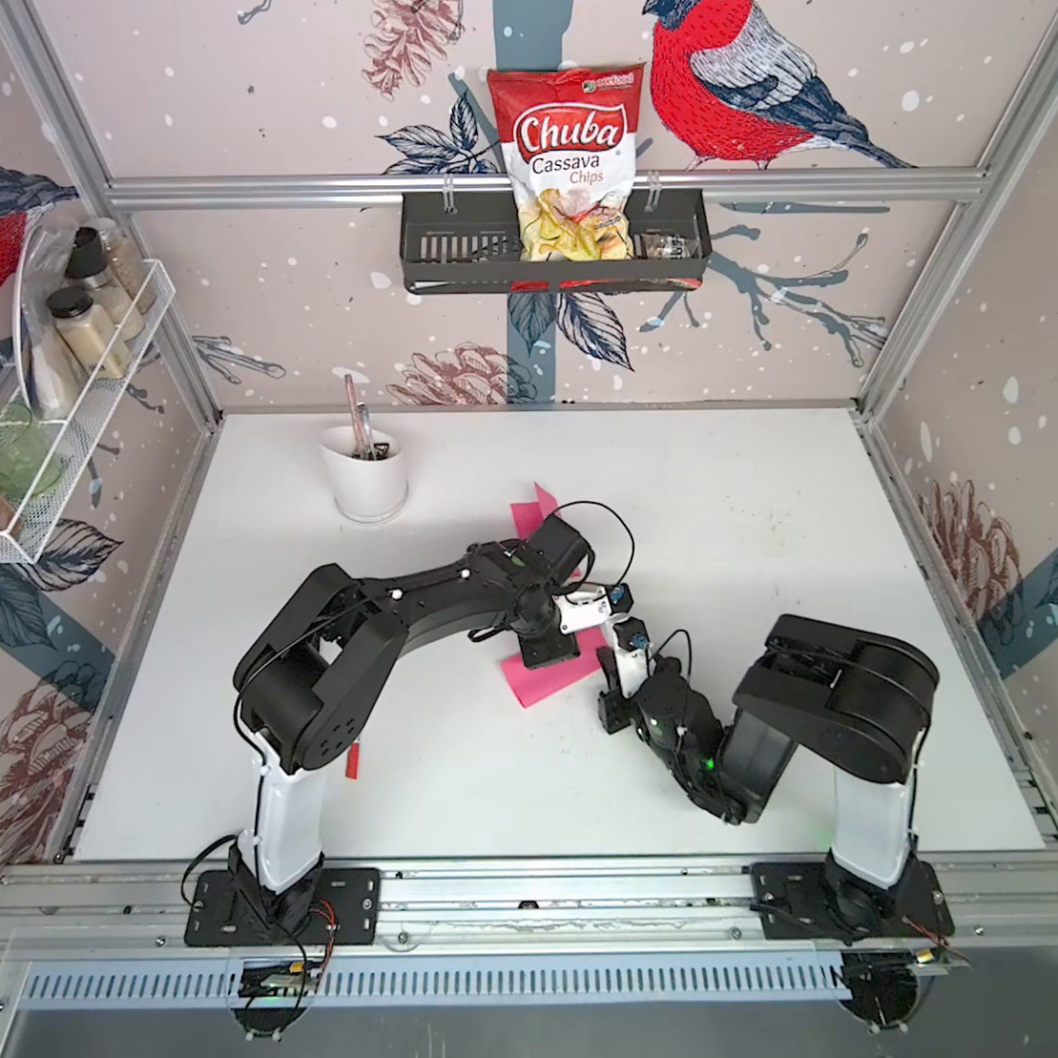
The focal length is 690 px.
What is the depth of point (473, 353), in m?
1.206
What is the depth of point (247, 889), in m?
0.641
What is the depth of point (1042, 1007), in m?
0.698
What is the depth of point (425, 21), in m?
0.829
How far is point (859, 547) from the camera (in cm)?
106.0
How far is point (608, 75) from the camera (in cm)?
80.6
